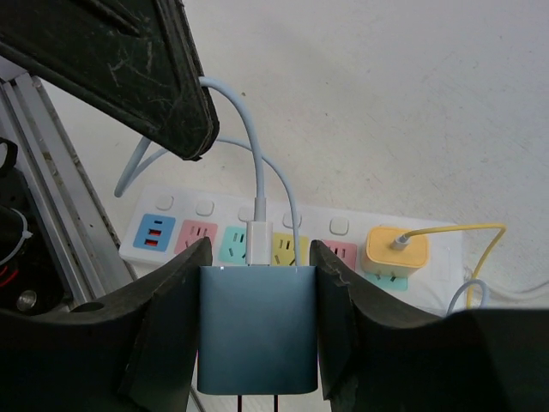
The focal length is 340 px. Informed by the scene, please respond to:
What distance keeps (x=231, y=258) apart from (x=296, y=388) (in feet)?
0.64

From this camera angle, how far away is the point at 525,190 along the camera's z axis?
1.044 feet

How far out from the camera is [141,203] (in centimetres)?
33.8

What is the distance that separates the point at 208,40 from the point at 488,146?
37.3cm

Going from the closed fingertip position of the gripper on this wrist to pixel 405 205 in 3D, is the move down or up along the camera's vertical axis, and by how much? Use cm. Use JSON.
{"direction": "up", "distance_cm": 2.2}

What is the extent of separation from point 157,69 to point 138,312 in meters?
0.07

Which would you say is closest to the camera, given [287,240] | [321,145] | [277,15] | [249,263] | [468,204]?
[249,263]

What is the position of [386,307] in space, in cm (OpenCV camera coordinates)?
(2.6, 2.3, 7.8)

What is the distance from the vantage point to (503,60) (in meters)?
0.39

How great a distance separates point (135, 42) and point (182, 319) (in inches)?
3.15

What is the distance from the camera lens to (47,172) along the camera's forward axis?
42.1cm

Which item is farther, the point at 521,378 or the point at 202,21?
the point at 202,21

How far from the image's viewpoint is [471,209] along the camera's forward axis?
1.042ft

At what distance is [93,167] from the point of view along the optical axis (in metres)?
0.39

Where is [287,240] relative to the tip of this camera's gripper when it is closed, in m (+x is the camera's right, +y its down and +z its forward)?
(0.018, 0.009, 0.146)

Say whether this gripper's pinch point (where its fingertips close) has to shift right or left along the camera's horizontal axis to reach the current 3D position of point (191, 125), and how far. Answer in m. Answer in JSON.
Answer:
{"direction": "left", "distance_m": 0.018}

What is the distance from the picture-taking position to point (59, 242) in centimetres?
36.2

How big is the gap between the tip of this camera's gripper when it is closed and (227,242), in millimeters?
157

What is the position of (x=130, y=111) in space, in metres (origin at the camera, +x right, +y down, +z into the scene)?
(-0.041, -0.028, 0.095)

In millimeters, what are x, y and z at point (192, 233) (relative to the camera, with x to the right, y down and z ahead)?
(-76, 20, 310)

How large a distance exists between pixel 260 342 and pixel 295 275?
0.02 m

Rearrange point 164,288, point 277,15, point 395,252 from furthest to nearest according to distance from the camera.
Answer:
1. point 277,15
2. point 395,252
3. point 164,288

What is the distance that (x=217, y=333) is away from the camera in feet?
0.35

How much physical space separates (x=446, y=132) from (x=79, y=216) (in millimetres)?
418

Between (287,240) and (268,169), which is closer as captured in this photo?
(287,240)

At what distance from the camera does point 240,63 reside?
0.43 m

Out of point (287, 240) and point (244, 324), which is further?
point (287, 240)
